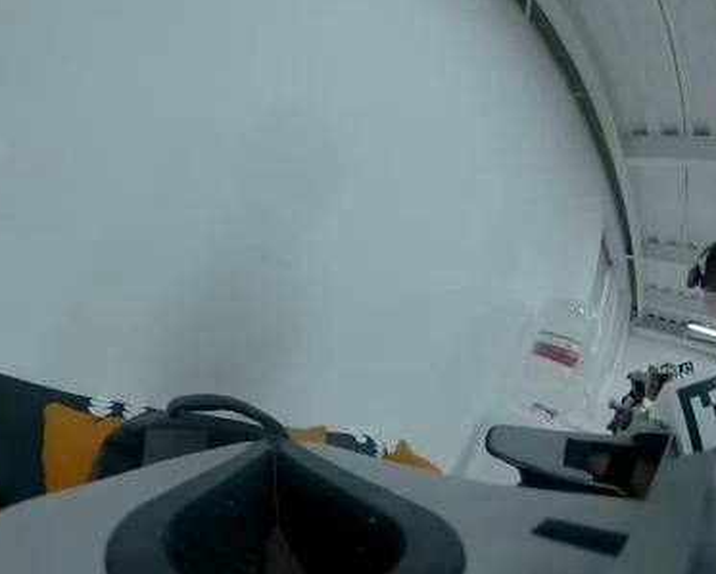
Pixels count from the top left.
the spot at (127, 89) depth estimate (inches) = 14.0
the spot at (477, 200) compared to the spot at (271, 102), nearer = spot at (271, 102)
farther from lens, the spot at (110, 258) or the spot at (242, 365) = spot at (242, 365)
3D dist the spot at (477, 200) to the spot at (127, 89) (inches) = 40.4
spatial distance the spot at (285, 158) to the spot at (150, 81) (inches) = 12.0
the spot at (285, 158) depth value (inches) = 22.3
the spot at (150, 81) depth estimate (inches) = 14.9
distance from the spot at (271, 102) to the spot at (242, 365) (inches) = 22.3
